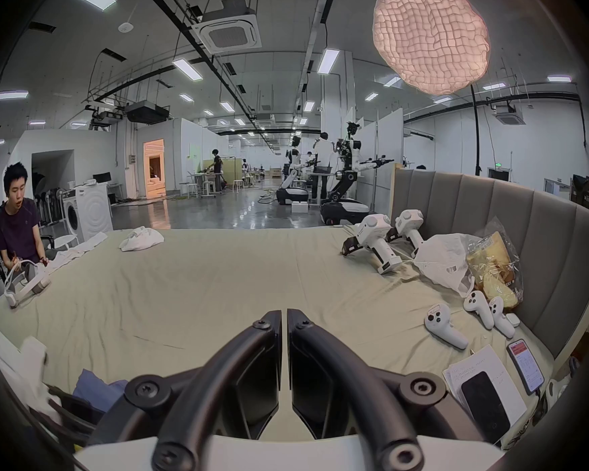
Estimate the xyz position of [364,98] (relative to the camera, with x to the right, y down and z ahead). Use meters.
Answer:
(2.730, -5.192, 5.786)

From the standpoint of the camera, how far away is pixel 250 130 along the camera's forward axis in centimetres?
647.2

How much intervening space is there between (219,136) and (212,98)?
1709 mm

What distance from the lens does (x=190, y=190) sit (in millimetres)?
5805

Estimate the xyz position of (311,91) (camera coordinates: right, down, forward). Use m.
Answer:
(0.649, -5.083, 5.517)

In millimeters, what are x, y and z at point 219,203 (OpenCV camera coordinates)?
(-1882, -799, 4505)

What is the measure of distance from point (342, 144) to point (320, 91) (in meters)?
4.776

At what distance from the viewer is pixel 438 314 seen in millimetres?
334

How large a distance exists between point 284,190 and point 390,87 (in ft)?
20.165

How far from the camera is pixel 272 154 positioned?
6.681m

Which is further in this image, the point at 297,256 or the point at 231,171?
the point at 231,171

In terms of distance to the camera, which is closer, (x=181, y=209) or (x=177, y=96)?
(x=181, y=209)

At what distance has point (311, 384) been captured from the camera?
0.225 feet

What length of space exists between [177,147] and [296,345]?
759.4 centimetres

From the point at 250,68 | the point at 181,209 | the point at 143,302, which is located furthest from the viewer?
the point at 250,68

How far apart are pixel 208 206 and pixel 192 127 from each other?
417.9 cm

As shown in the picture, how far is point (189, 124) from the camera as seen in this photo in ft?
18.447

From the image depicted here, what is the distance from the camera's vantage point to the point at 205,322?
376mm

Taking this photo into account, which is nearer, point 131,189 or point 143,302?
point 143,302

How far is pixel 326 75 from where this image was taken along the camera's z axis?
4698 mm

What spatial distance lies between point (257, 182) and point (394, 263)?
6641 millimetres

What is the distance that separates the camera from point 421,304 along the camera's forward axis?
1.400ft

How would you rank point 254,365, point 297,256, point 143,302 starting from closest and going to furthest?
point 254,365 → point 143,302 → point 297,256
